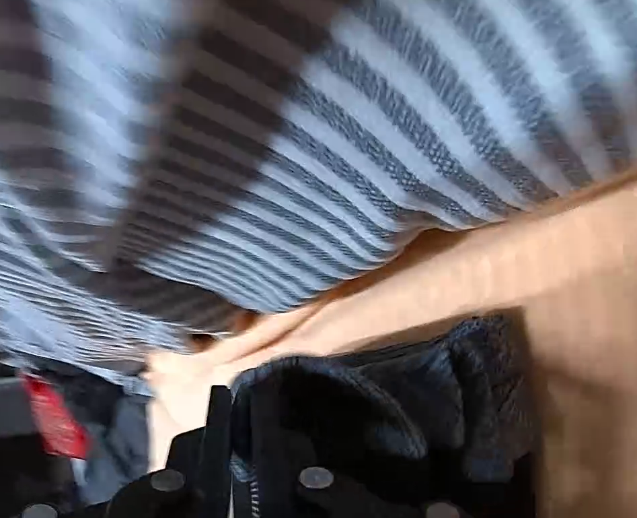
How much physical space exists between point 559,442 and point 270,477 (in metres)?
0.139

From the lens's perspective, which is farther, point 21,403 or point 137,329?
point 21,403

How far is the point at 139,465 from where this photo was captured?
80.0cm

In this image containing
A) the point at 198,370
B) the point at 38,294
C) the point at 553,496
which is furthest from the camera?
the point at 198,370

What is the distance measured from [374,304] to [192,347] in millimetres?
259

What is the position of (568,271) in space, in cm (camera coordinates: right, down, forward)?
(10.4, 0.2, 15.0)

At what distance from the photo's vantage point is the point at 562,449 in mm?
144

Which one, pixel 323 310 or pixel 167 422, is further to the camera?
pixel 167 422

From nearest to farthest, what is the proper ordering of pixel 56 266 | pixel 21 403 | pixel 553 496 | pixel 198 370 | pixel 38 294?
pixel 553 496 < pixel 56 266 < pixel 38 294 < pixel 198 370 < pixel 21 403

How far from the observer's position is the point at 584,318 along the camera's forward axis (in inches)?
5.63

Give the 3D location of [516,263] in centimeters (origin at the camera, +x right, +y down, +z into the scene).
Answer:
(8.9, 0.0, 17.1)

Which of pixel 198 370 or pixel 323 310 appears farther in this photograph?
pixel 198 370

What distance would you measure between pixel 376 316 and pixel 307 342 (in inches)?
3.22

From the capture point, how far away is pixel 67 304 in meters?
0.359

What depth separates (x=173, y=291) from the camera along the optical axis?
288 millimetres

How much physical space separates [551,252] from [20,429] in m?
4.199

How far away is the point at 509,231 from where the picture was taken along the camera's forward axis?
0.173m

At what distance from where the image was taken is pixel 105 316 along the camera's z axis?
0.371 meters

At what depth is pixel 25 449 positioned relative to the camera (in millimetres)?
2870

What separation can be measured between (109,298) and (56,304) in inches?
5.89

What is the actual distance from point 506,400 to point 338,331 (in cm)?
14.4

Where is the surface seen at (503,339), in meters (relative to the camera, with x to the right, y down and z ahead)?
(0.079, 0.031, 0.162)

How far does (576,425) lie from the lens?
0.140 metres
